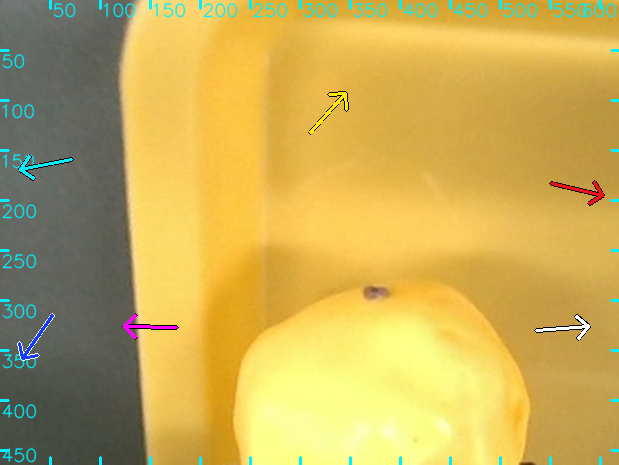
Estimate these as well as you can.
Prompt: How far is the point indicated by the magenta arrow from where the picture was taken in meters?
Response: Approximately 0.205 m.

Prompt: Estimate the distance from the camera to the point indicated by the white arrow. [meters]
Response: Its depth is about 0.194 m.

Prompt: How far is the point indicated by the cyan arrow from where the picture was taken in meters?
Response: About 0.191 m.

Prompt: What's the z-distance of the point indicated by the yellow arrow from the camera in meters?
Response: That's 0.176 m.

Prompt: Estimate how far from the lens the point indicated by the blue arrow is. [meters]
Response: Around 0.209 m.

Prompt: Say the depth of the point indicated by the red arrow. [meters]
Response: I'd estimate 0.181 m.

